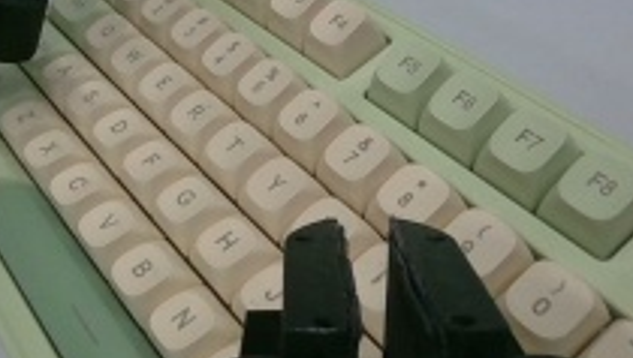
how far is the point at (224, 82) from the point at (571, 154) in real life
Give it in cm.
9.6 cm

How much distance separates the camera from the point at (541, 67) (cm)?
21.6 cm

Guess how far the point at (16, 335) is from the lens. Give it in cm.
15.7 cm

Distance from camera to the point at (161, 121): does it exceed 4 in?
yes

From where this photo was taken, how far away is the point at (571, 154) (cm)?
14.4 cm

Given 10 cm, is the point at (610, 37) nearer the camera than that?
no

